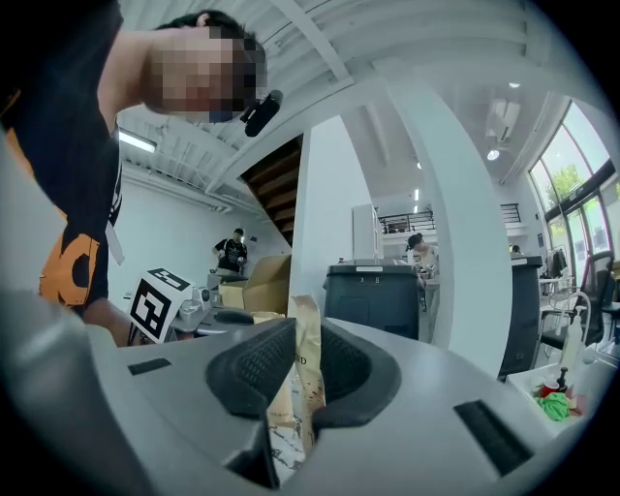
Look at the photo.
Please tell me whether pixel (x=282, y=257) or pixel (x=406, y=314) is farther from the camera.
Pixel (x=282, y=257), I'd say.
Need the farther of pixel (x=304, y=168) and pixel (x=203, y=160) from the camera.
It would be pixel (x=203, y=160).
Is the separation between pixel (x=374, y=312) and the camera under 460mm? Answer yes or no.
no
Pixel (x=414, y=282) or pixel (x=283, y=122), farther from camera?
It would be pixel (x=283, y=122).
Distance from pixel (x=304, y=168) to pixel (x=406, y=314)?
Around 1248mm.
